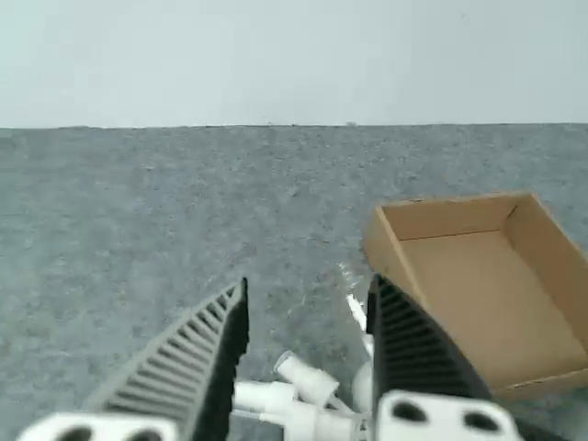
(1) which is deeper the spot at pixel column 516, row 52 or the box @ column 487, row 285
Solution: The spot at pixel column 516, row 52, by depth.
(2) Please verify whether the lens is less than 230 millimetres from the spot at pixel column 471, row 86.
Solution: Nope.
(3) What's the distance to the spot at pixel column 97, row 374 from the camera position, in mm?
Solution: That's 257 millimetres.
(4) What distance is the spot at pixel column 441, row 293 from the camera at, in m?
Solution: 0.314 metres or so.
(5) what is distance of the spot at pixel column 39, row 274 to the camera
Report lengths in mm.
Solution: I'd estimate 293 millimetres.
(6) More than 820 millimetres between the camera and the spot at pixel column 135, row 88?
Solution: Nope.
